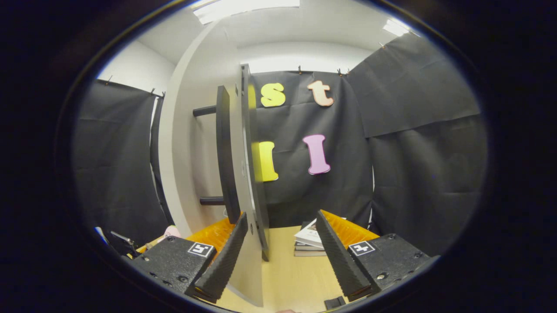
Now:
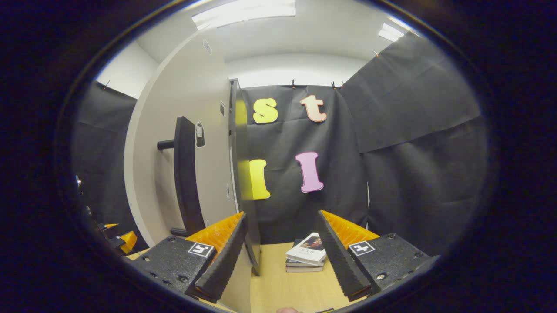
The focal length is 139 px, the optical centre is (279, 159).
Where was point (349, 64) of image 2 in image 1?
[355, 53]
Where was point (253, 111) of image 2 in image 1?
[260, 96]
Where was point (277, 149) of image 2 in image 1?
[285, 131]
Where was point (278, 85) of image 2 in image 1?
[285, 71]
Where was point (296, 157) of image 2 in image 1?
[304, 139]
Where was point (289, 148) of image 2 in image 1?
[296, 131]
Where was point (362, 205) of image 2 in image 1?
[367, 190]
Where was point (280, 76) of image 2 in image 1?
[286, 62]
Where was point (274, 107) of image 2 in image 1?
[281, 91]
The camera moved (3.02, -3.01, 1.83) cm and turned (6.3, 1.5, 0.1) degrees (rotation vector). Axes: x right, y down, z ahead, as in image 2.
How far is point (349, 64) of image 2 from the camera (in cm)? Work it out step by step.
Same point in image 1: (355, 53)
Lens distortion: too large to triangulate
Estimated depth ~ 107.2 cm
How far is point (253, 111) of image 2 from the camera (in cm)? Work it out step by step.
Same point in image 1: (260, 96)
Lens distortion: too large to triangulate
Estimated depth ~ 99.6 cm
